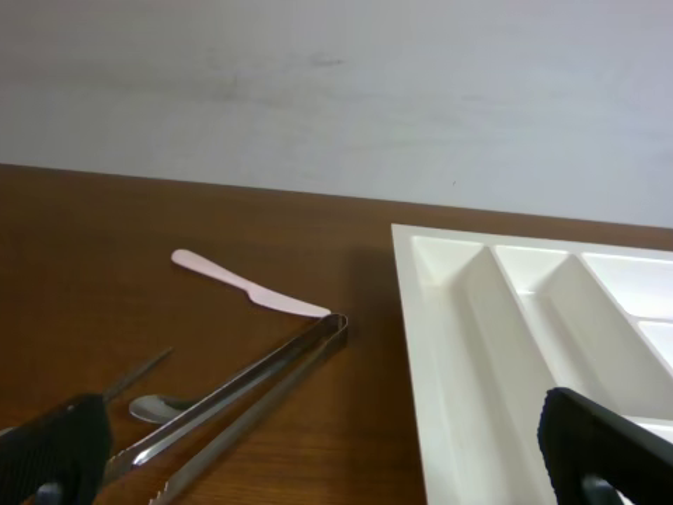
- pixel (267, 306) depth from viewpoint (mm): 398
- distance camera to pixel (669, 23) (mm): 518
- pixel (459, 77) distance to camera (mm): 555
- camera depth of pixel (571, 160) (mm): 595
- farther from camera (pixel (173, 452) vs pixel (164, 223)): pixel (164, 223)
